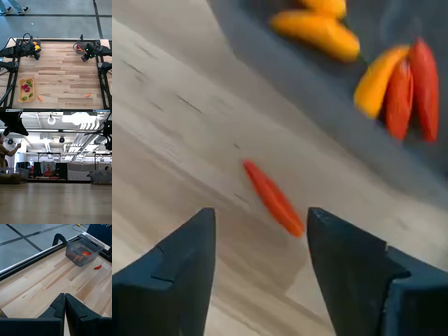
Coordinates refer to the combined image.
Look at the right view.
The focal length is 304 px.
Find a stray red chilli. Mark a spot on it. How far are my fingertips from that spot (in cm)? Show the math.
Where the fingertips would meet: pixel (269, 221), depth ≈ 10.9 cm
Stray red chilli: pixel (272, 198), depth ≈ 19.1 cm
Ahead = object depth − fingertip depth = 19.1 − 10.9 = 8.2 cm
Right of the fingertips ≈ 1.0 cm
Down from the fingertips ≈ -0.1 cm
Straight-line distance = √(ahead² + right² + down²) = √(8.2² + 1.0² + (-0.1)²) = 8.3 cm
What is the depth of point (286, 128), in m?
0.197
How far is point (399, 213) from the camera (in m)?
0.195
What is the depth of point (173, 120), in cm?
19.9
